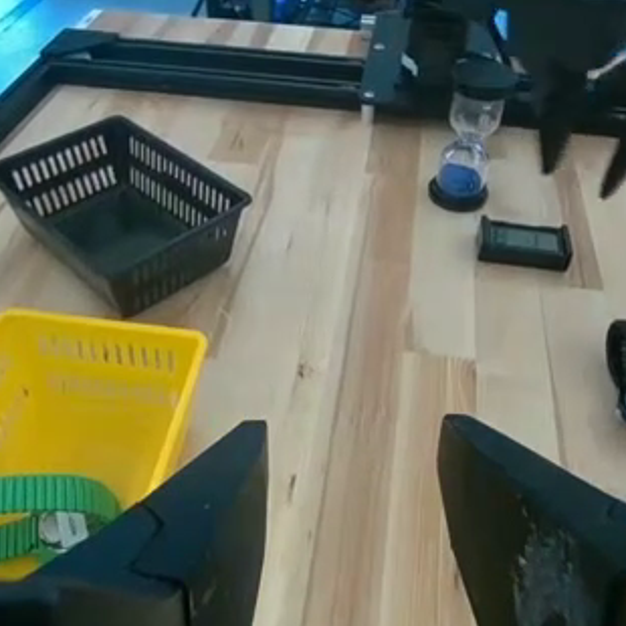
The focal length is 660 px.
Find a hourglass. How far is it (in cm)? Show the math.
Pixel: (483, 77)
Endpoints: (452, 208), (488, 59)
Apparent span = √((488 - 452)² + (208 - 59)²) = 153 px
Real span ≈ 10.7 cm
Depth = focal length · real span / apparent span = 660 · 10.7 / 153 = 46.2 cm
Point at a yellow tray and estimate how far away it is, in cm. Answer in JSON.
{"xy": [65, 400], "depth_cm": 36.0}
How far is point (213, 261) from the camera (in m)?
0.436
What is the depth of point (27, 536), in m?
0.300
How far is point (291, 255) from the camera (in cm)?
46.2
